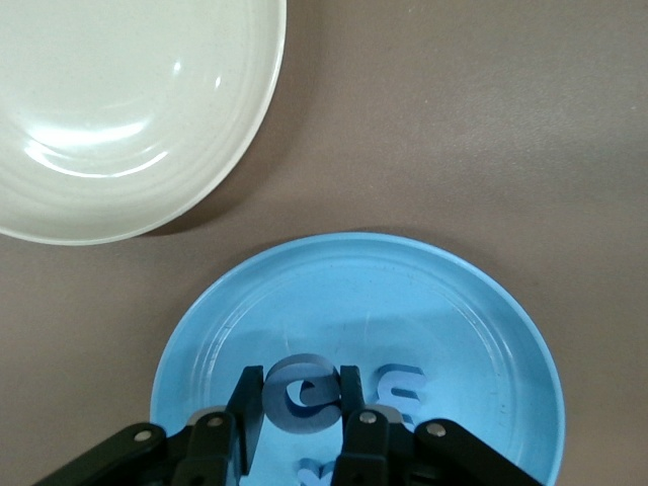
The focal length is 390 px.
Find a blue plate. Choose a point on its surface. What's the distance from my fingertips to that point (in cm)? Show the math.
Where the fingertips would meet: pixel (300, 387), depth: about 16.4 cm
Blue plate: pixel (370, 301), depth: about 19.7 cm
Forward = object depth - fingertip depth = 19.7 - 16.4 = 3.3 cm
Right of the fingertips: about 3.3 cm
Down from the fingertips: about -3.1 cm
Total distance = sqrt(forward^2 + right^2 + down^2) = sqrt(3.3^2 + 3.3^2 + (-3.1)^2) = 5.6 cm
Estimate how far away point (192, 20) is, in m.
0.175
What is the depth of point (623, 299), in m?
0.199
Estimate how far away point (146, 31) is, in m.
0.178
